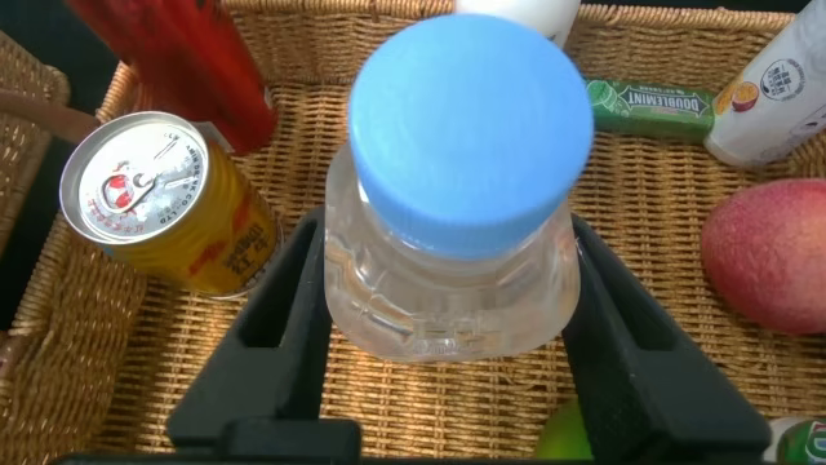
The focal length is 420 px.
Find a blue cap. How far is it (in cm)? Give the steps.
Position in the image: (471, 118)
Opposite edges: (381, 45), (550, 214)
Apparent span = sqrt((550 - 381)^2 + (214 - 45)^2) = 239 px
Actual span: about 4.2 cm
Depth = focal length * actual span / apparent span = 420 * 4.2 / 239 = 7.4 cm
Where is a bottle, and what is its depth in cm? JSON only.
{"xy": [511, 134], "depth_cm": 6.9}
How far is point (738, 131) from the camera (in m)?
0.24
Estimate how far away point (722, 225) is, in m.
0.21
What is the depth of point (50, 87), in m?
0.29
